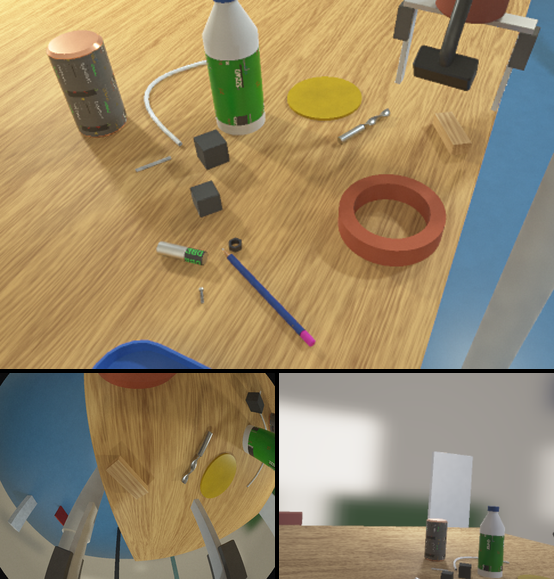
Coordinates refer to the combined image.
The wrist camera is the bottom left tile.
1. Distance of the spot at pixel 149,545 from camera < 710 millimetres? Format: JSON
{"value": true}
2. Give me the depth of the spot at pixel 163,419. (Unit: millimetres) Format: JSON
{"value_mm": 109}
3. depth of the block near 127,477
(Unit: millimetres) Format: JSON
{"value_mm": 130}
